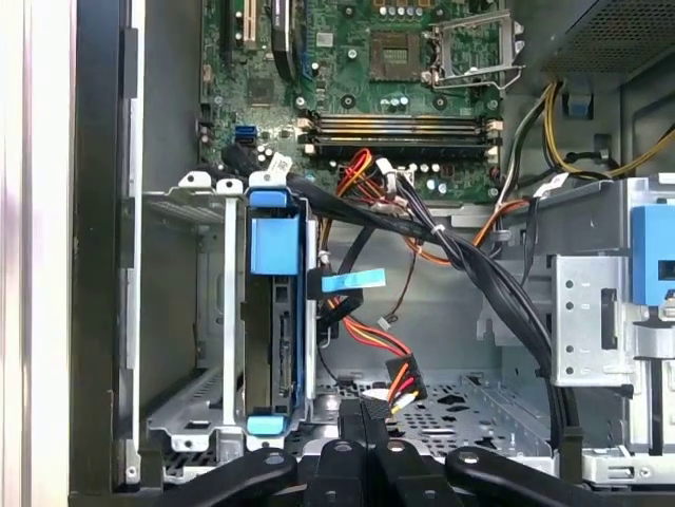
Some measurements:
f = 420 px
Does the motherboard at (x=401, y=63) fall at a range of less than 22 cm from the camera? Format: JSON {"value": false}
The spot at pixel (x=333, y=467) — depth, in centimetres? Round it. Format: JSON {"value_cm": 10}
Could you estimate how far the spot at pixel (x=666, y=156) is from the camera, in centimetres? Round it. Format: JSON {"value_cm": 30}
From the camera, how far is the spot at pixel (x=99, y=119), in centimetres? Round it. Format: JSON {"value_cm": 18}
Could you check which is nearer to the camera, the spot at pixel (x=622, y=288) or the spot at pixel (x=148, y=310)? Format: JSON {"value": "spot at pixel (x=622, y=288)"}
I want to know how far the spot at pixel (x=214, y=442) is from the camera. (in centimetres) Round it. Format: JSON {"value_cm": 20}
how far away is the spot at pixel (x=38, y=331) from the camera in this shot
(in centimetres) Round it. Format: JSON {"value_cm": 36}
